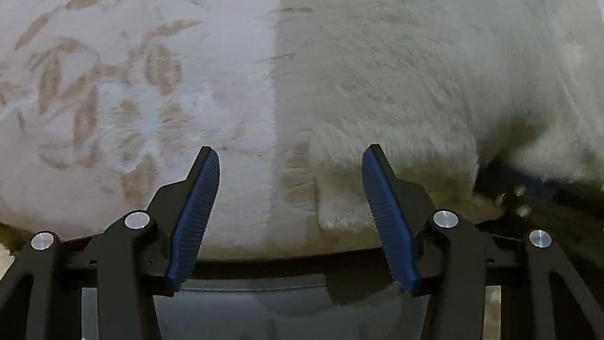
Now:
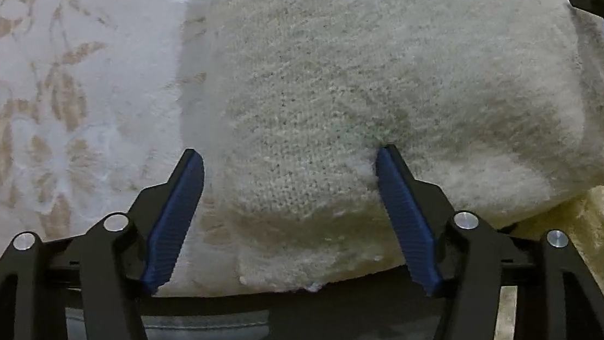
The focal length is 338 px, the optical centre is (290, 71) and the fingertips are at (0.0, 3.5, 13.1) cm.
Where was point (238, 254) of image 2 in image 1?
[320, 208]
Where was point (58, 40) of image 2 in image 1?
[150, 14]
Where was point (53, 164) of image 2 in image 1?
[142, 125]
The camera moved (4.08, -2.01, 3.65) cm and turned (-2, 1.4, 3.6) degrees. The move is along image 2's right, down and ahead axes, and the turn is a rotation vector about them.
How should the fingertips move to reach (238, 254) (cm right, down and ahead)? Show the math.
Same point in image 1: (320, 208)
Lens distortion: too large to triangulate
Depth ≈ 12.2 cm
Right of the camera ≈ -2.1 cm
Down from the camera ≈ 7.5 cm
From the fingertips = (right, down, depth) − fingertips = (-2.1, 7.5, 12.2) − (0.0, 3.5, 13.1) = (-2.1, 4.0, -0.9) cm
Would the fingertips close on that exact spot? no
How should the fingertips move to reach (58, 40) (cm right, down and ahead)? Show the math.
Same point in image 1: (150, 14)
Lens distortion: too large to triangulate
Depth ≈ 16.9 cm
Right of the camera ≈ -14.1 cm
Down from the camera ≈ -1.9 cm
From the fingertips = (right, down, depth) − fingertips = (-14.1, -1.9, 16.9) − (0.0, 3.5, 13.1) = (-14.1, -5.4, 3.8) cm
Would the fingertips close on that exact spot? no
